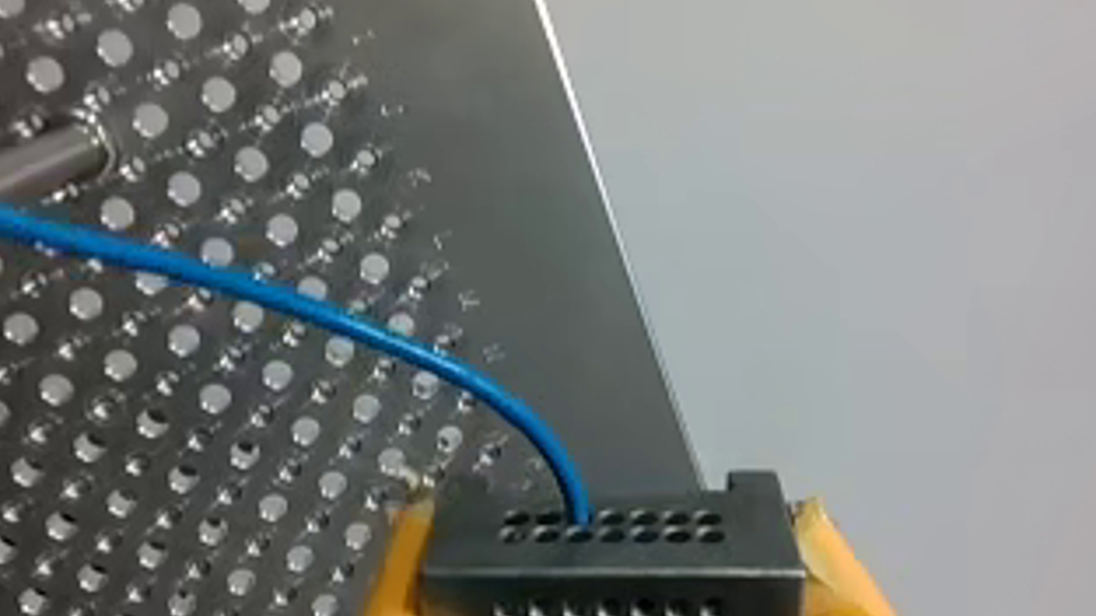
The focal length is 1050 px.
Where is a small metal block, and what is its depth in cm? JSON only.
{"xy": [677, 575], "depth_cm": 11.1}
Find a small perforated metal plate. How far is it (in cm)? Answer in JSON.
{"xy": [131, 449], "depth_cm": 32.5}
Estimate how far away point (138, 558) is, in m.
0.337
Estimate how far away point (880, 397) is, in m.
1.025
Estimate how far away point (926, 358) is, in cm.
102.0
